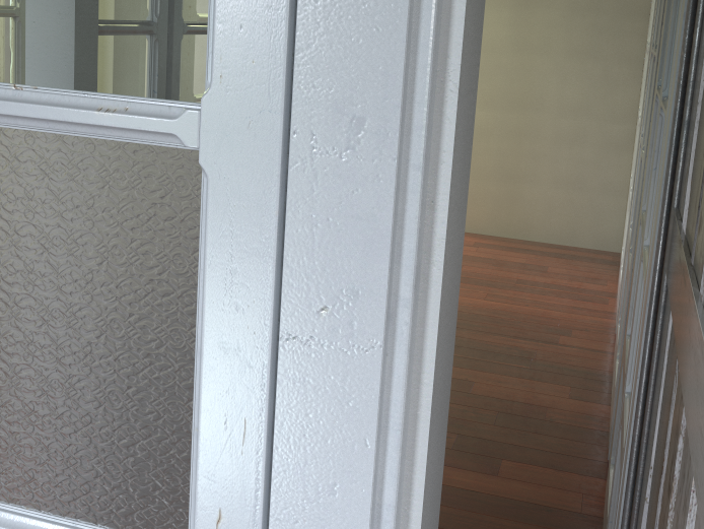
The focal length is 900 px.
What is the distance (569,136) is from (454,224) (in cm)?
636

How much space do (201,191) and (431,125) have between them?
221mm

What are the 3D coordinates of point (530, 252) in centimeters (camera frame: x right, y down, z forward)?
(135, -9, 682)

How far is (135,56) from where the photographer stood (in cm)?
80

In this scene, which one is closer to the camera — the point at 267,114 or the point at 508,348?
the point at 267,114

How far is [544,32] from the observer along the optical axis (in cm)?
674

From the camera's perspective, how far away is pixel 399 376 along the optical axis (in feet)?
2.56

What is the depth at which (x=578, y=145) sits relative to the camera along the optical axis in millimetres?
6875

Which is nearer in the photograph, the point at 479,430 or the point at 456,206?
the point at 456,206

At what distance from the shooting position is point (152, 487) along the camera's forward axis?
90 cm

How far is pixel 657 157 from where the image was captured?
2.41 m

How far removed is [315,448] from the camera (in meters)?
0.81

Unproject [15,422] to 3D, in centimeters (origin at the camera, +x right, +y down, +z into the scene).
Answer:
(-34, 16, 93)

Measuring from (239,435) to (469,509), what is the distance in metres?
2.60

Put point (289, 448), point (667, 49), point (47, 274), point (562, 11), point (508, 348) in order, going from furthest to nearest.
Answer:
point (562, 11), point (508, 348), point (667, 49), point (47, 274), point (289, 448)

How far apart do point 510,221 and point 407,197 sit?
21.6ft

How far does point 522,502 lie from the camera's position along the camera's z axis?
3.36 meters

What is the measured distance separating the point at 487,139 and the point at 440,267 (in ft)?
21.2

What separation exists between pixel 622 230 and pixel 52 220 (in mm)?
6533

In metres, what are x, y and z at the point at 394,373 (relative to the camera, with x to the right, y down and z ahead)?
(0.04, 0.09, 0.78)

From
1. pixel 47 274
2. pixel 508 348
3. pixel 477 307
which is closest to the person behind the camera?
pixel 47 274

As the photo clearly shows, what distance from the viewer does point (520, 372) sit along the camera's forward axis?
14.9 ft

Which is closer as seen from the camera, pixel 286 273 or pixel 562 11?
pixel 286 273
